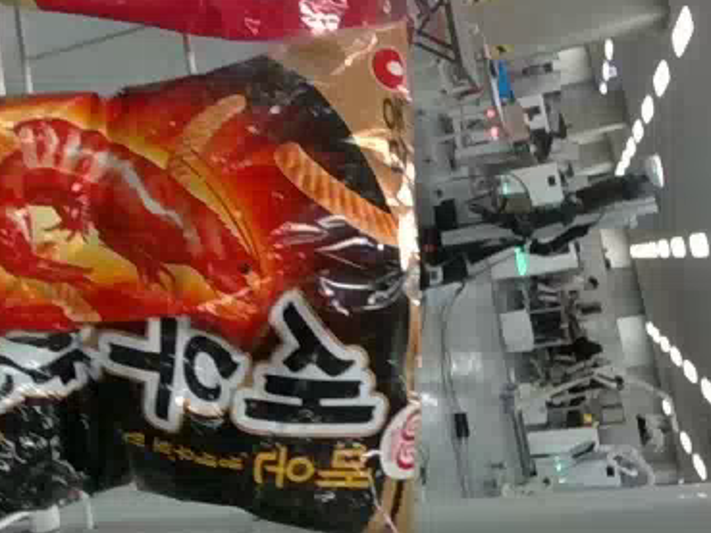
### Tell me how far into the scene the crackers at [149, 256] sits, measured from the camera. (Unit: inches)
8.6

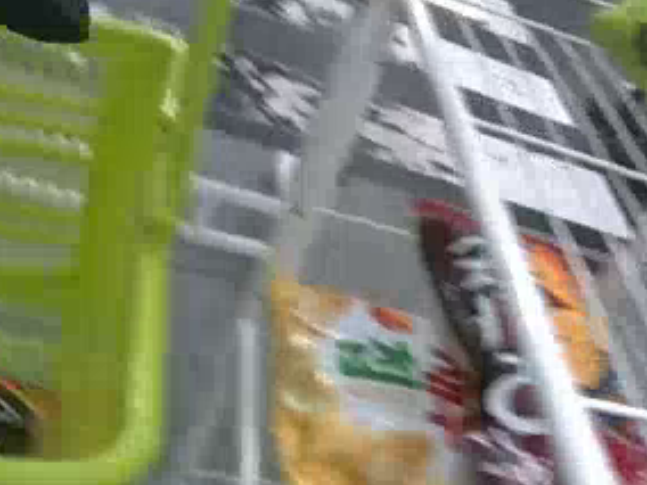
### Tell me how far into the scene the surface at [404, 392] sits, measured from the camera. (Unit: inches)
21.2

